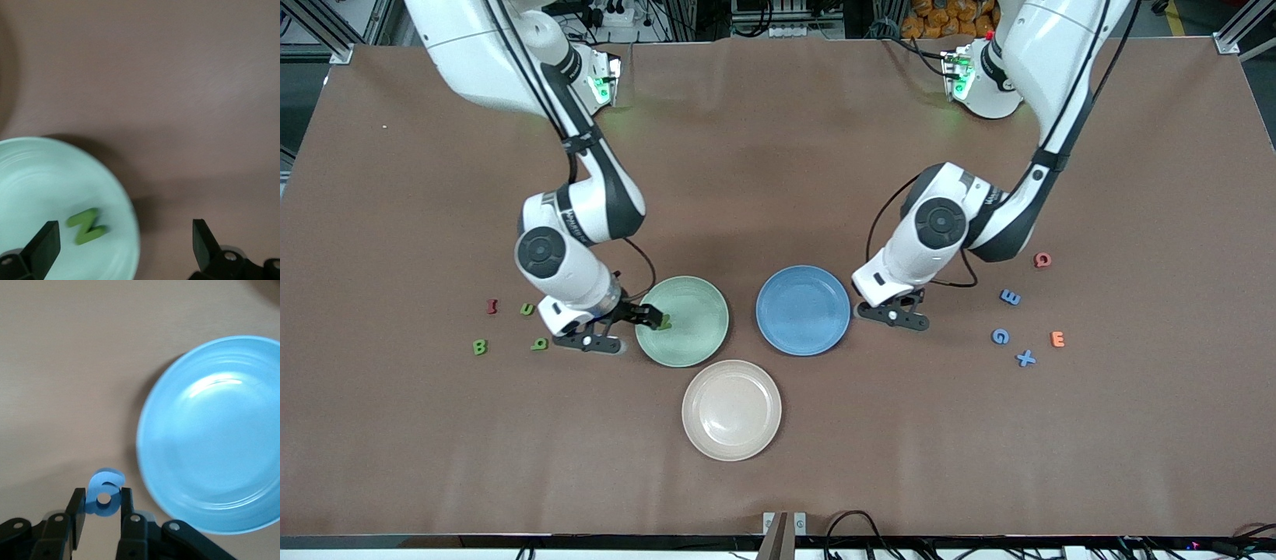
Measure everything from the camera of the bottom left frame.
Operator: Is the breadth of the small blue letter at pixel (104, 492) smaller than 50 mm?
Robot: yes
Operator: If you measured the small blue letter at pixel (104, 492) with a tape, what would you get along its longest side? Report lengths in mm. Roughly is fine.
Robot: 32
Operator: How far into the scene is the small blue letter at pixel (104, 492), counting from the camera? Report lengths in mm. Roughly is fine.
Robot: 148
